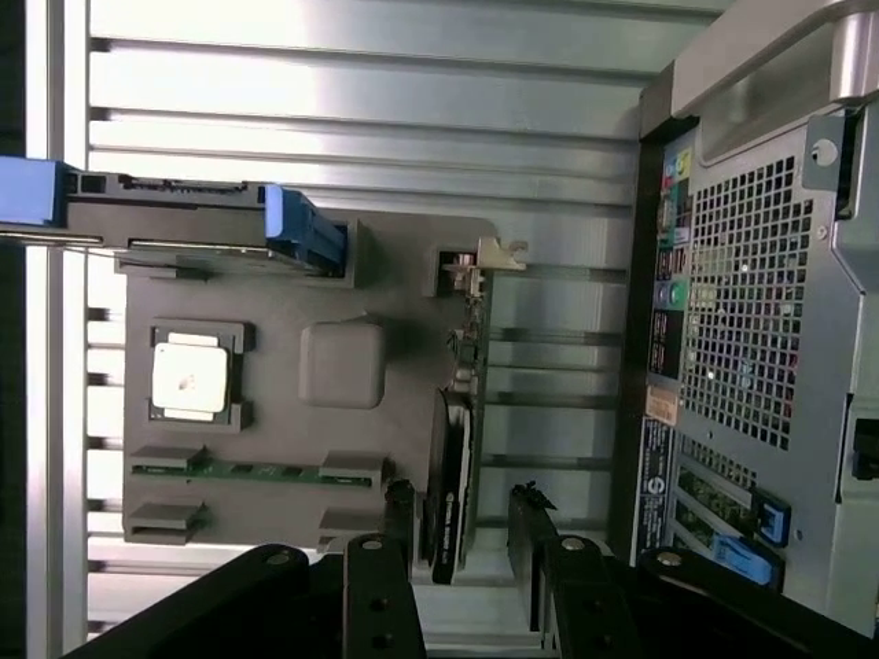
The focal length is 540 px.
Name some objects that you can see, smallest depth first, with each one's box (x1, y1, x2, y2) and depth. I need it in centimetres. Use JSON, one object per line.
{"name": "green RAM stick", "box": [132, 457, 372, 487], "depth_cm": 31.5}
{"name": "gray foam tray", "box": [124, 213, 496, 546], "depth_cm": 32.4}

